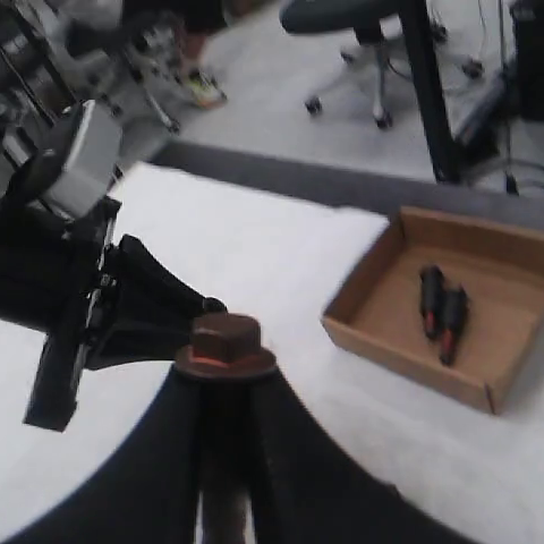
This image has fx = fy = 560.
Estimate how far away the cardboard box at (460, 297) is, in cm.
50.0
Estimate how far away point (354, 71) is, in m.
2.307
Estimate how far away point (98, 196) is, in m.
0.255
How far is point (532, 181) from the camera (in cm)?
155.5
